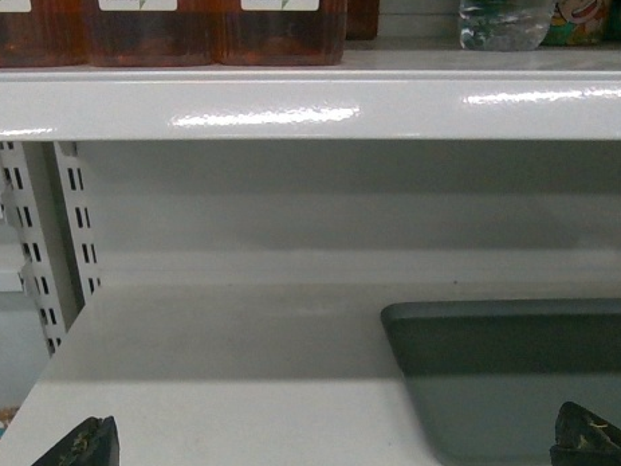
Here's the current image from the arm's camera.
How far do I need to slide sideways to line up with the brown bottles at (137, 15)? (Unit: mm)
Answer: 80 mm left
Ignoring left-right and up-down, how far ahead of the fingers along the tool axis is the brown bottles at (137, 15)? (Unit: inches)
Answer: Approximately 9.3 in
